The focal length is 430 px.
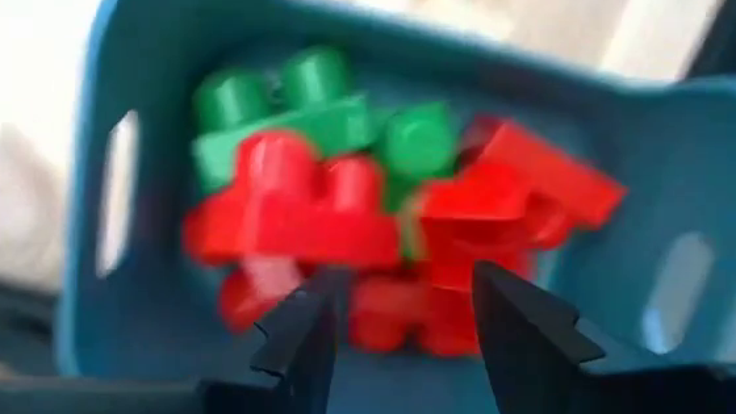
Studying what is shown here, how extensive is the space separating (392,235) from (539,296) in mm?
71

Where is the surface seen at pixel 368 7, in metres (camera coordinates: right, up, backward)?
(0.000, 0.086, -0.185)

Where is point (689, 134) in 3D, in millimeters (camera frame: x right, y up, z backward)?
(112, 25, -153)

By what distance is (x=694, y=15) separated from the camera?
216mm

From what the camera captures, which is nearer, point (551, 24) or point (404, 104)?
point (404, 104)

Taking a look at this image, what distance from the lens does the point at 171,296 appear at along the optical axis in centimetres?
15.2

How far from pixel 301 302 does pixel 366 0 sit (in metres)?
0.148

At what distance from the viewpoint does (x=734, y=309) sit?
0.139 meters

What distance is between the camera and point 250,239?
0.413 feet

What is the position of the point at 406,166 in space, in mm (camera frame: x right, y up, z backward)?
(14, 14, -153)

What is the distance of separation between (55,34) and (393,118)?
0.138 meters

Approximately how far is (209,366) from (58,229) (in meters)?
0.164

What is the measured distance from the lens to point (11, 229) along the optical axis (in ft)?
0.578

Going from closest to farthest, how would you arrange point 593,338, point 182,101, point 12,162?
1. point 593,338
2. point 182,101
3. point 12,162

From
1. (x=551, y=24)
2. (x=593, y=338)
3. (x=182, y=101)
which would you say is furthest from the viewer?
(x=551, y=24)

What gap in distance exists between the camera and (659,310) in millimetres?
162

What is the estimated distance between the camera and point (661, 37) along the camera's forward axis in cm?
21.5

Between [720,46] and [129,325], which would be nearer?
[129,325]

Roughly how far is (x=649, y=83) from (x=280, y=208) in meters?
0.202

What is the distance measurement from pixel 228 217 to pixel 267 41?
70 mm

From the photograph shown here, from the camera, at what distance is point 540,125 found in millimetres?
186

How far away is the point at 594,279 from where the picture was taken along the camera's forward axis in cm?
18.3

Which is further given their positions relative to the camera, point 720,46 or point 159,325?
point 720,46
